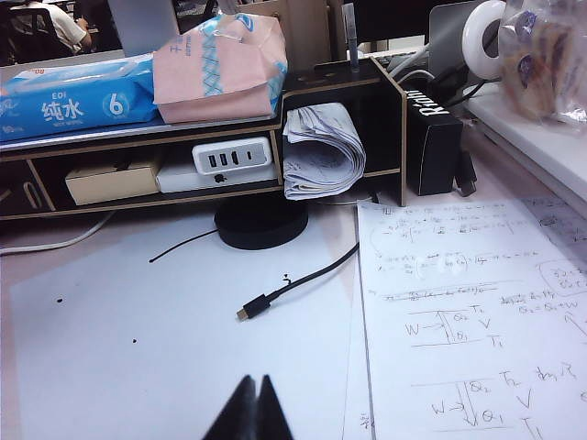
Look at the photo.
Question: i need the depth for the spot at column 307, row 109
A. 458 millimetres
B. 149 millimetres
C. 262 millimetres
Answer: A

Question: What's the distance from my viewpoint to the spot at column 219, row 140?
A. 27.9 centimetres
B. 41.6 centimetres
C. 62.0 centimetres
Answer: B

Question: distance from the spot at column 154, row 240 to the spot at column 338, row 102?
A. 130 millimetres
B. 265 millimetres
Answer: B

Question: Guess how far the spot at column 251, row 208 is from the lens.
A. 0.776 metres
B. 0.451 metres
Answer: B

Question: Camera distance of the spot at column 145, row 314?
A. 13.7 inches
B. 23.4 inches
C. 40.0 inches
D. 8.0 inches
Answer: A

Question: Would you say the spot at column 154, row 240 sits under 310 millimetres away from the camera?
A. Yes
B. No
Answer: B

